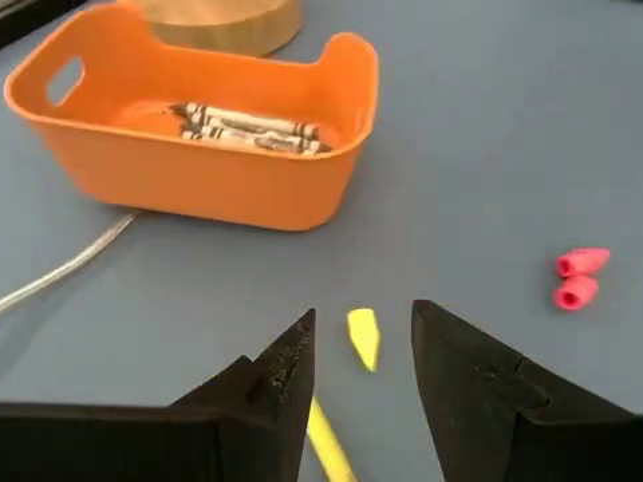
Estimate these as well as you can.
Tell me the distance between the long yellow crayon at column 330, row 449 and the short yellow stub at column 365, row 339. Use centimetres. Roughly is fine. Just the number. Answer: 4
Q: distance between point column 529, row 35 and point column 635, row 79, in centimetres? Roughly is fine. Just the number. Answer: 8
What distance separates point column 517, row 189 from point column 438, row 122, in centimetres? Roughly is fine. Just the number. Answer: 7
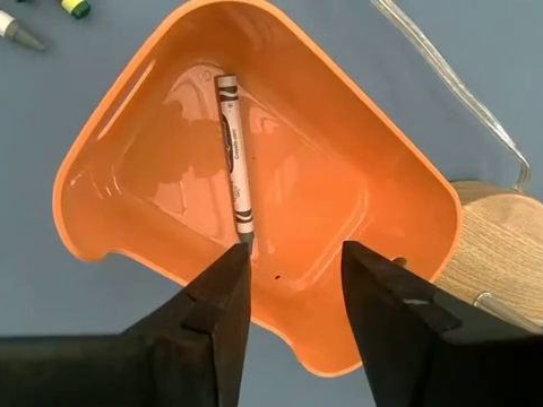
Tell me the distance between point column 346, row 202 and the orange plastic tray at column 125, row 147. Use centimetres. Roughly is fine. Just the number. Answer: 12
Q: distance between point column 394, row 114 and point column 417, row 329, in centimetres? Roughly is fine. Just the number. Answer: 17
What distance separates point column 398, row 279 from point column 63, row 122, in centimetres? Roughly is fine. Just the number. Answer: 15
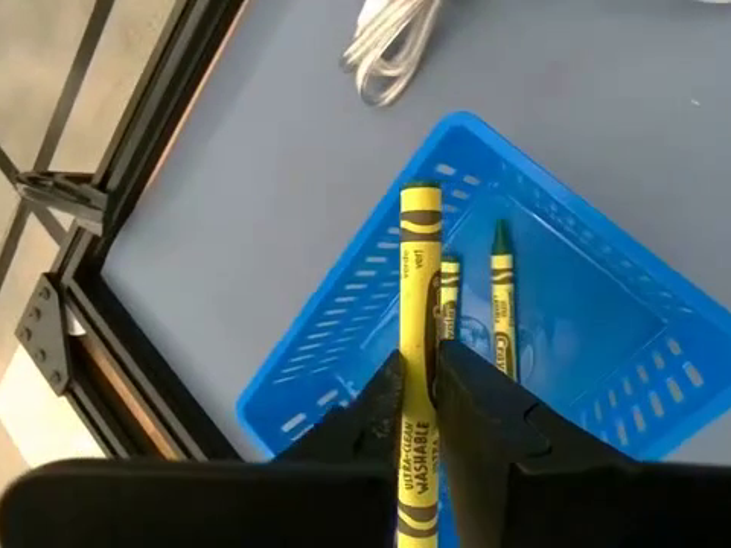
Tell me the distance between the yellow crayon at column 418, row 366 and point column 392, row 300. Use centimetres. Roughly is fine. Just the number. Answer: 13
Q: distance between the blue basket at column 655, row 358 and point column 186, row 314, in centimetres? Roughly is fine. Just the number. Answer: 24
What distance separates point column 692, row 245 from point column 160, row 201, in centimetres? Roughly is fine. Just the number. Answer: 26
